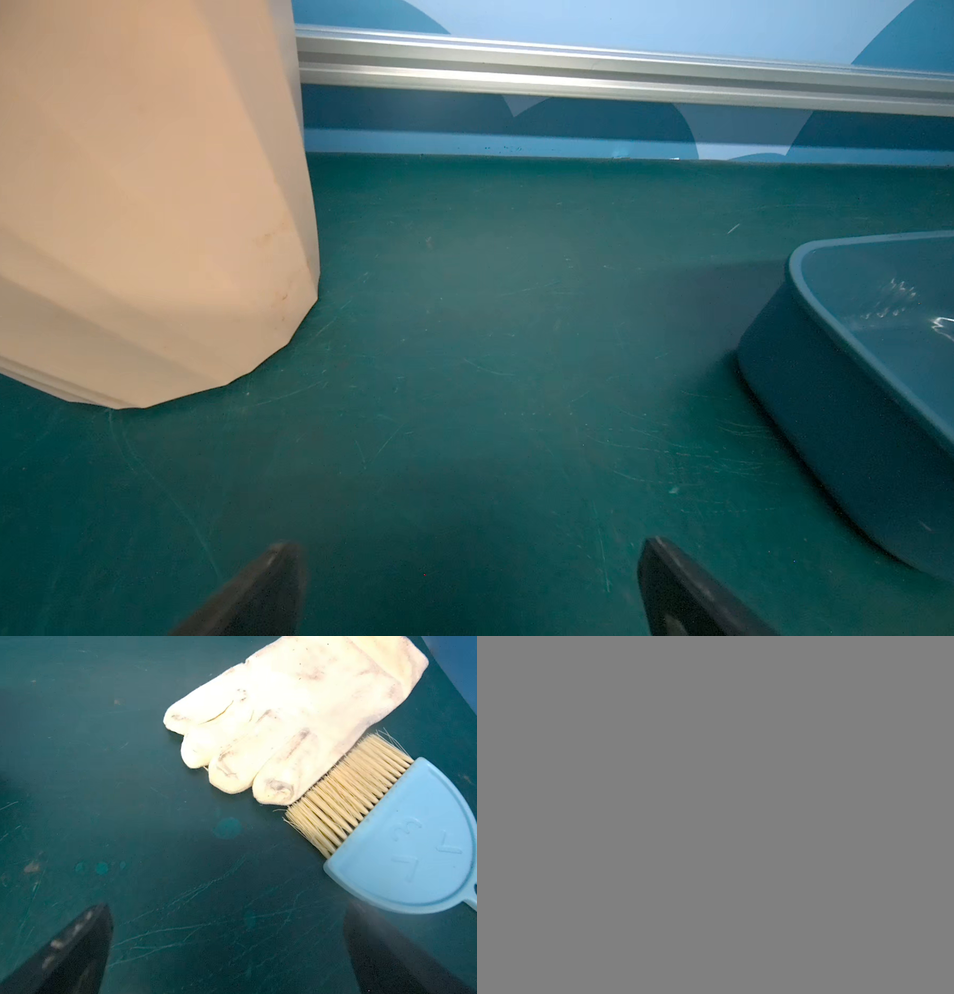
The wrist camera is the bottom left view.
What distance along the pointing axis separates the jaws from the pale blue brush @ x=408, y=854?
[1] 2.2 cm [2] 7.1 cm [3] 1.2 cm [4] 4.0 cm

2

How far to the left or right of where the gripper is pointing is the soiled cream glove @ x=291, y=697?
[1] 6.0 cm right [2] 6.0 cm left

1

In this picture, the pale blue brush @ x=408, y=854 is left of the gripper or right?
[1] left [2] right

2

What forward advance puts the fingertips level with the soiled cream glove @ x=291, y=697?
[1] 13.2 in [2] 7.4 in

2

